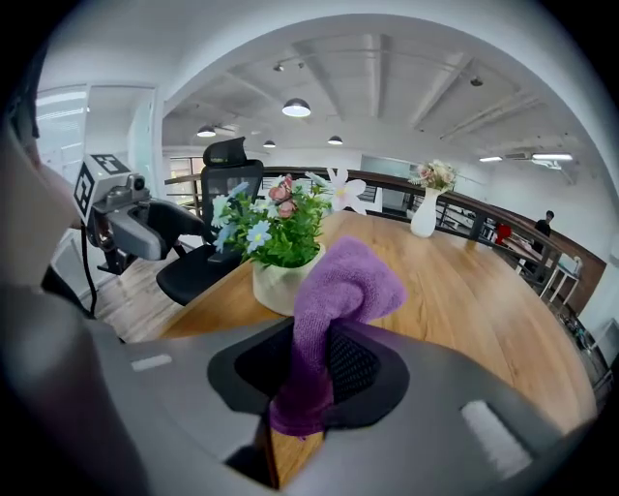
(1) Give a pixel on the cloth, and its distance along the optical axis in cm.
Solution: (334, 300), 9.4 cm
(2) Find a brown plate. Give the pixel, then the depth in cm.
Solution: I'd need a view that shows the brown plate, and this one doesn't.
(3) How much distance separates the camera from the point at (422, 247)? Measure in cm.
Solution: Somewhere near 44.4 cm.
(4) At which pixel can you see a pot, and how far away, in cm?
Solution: (281, 281), 17.9 cm
